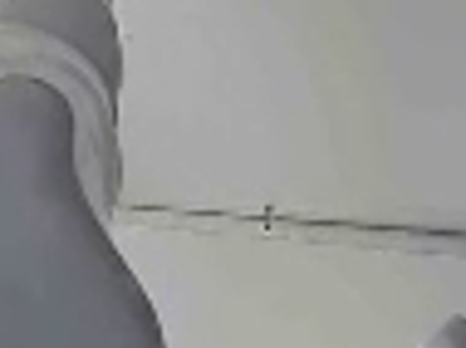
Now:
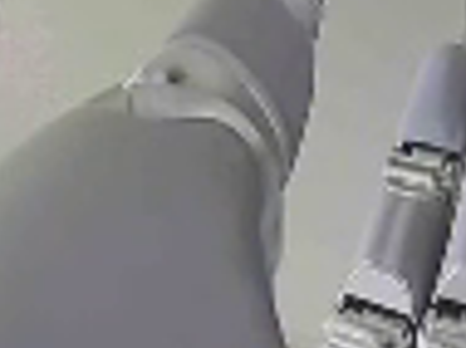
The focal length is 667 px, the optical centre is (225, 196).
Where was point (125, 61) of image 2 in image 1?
out of view
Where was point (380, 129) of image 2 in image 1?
out of view
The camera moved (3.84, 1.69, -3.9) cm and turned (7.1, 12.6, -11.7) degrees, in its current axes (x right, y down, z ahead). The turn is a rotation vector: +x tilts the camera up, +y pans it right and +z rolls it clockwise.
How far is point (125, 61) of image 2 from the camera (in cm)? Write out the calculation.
In image 1: out of view, so can't triangulate
Estimated depth ≈ 104.6 cm
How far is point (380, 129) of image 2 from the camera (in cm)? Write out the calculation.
In image 1: out of view, so can't triangulate
Estimated depth ≈ 89.5 cm
